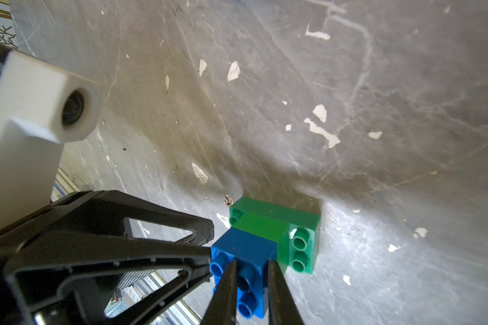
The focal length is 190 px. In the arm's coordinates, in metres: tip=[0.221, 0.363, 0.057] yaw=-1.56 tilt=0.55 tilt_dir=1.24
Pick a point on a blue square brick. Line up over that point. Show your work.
Blue square brick: pixel (245, 247)
Spot straight below the gripper: (250, 271)
Gap right in the picture ≈ -0.006 m
Gap up in the picture ≈ 0.008 m
Picture right, in the arm's axes = (cos(yaw), sin(yaw)) = (cos(-1.56), sin(-1.56)) = (0.011, -1.000)
Picture up, in the arm's axes = (-sin(yaw), cos(yaw)) = (1.000, 0.011)
Move = gap right · picture right + gap up · picture up = -0.006 · (0.011, -1.000) + 0.008 · (1.000, 0.011) = (0.008, 0.006) m
New position = tip + move = (0.221, 0.363) + (0.008, 0.006) = (0.229, 0.369) m
Distance to move = √(0.008² + 0.006²) = 0.010 m
Lined up before moving (within 0.02 m)? 0.010 < 0.02, so yes
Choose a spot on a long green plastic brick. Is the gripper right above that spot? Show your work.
Long green plastic brick: pixel (301, 225)
Spot straight below the gripper: (250, 271)
Gap right in the picture ≈ 0.016 m
Gap up in the picture ≈ 0.010 m
Picture right, in the arm's axes = (cos(yaw), sin(yaw)) = (cos(-1.56), sin(-1.56)) = (0.011, -1.000)
Picture up, in the arm's axes = (-sin(yaw), cos(yaw)) = (1.000, 0.011)
Move = gap right · picture right + gap up · picture up = 0.016 · (0.011, -1.000) + 0.010 · (1.000, 0.011) = (0.010, -0.016) m
New position = tip + move = (0.221, 0.363) + (0.010, -0.016) = (0.231, 0.347) m
Distance to move = √(0.010² + (-0.016)²) = 0.019 m
Lined up (within 0.02 m)? 0.019 < 0.02, so yes
